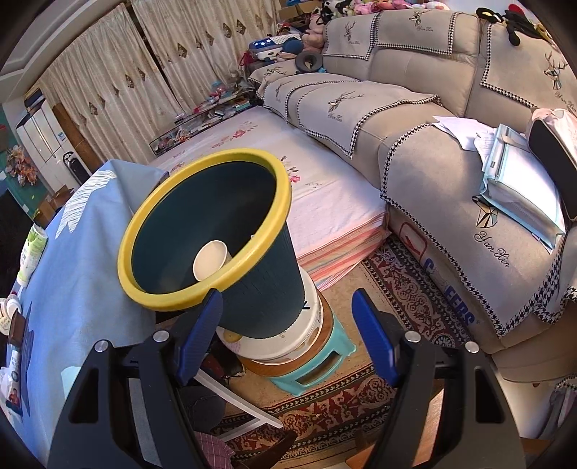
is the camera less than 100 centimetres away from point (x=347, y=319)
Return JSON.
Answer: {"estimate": true}
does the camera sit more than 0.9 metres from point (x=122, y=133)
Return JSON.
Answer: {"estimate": true}
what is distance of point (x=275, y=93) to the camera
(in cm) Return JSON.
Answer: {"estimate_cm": 138.9}
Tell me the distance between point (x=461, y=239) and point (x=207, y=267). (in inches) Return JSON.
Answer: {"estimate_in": 21.9}
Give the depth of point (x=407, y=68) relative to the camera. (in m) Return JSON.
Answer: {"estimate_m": 0.793}
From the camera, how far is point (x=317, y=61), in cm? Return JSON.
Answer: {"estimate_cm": 146.2}
